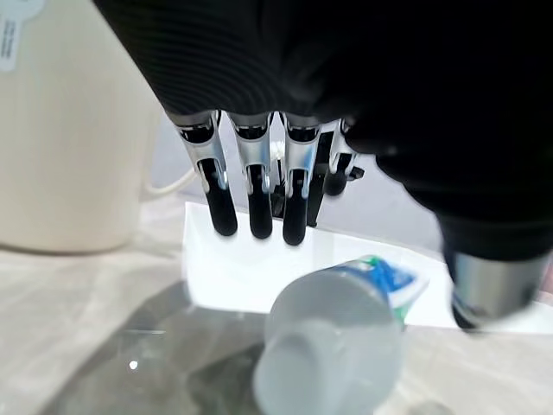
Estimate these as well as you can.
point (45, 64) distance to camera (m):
0.122
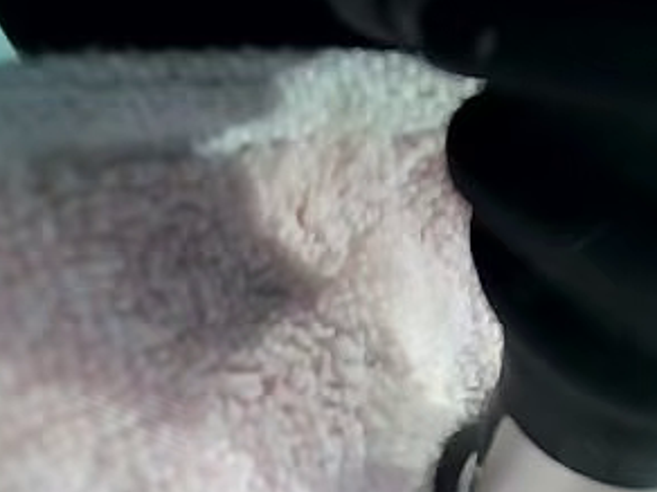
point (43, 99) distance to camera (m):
0.127
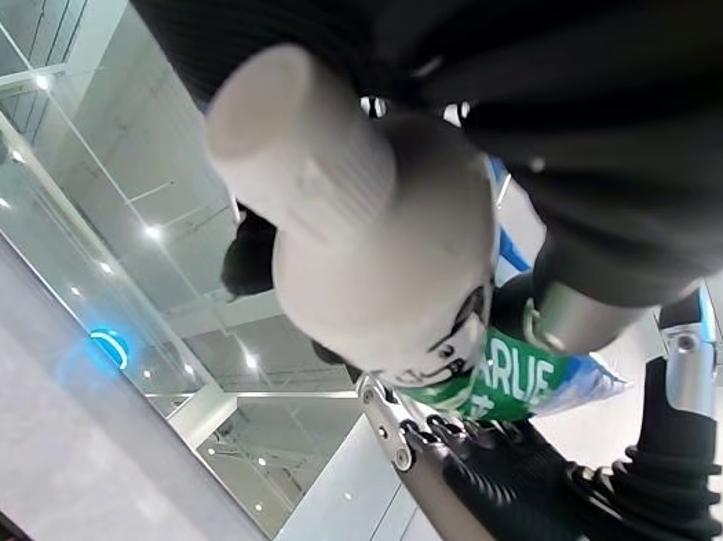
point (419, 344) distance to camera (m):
0.092
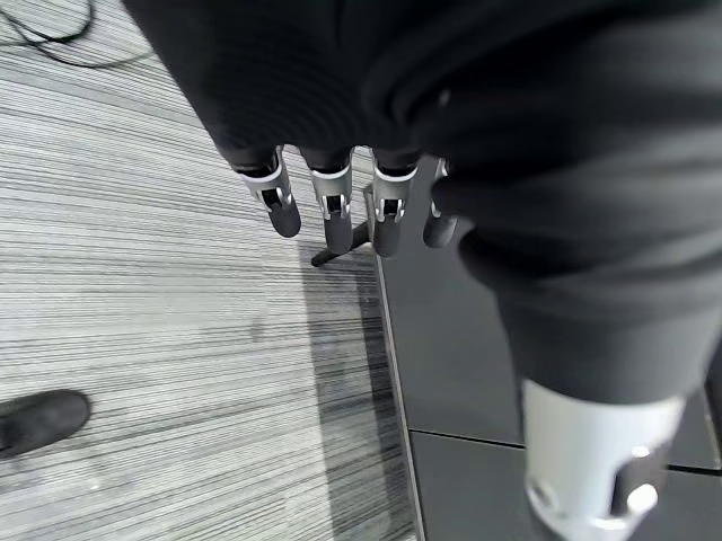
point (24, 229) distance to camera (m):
0.501
